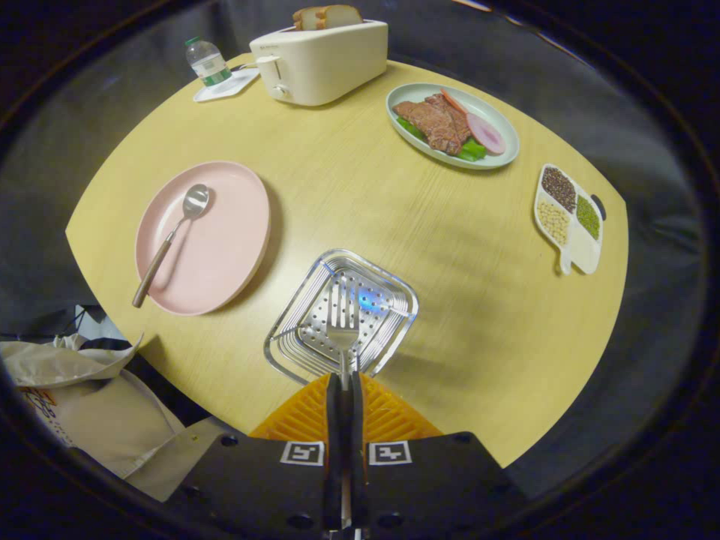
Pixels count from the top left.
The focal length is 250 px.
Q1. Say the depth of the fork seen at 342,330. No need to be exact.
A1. Somewhere near 167 millimeters.

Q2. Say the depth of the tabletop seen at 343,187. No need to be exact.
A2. Somewhere near 270 millimeters.

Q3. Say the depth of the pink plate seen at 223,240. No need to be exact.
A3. Somewhere near 256 millimeters.

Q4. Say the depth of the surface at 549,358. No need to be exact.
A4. Somewhere near 231 millimeters.

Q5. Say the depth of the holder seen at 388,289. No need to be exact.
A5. Somewhere near 239 millimeters.

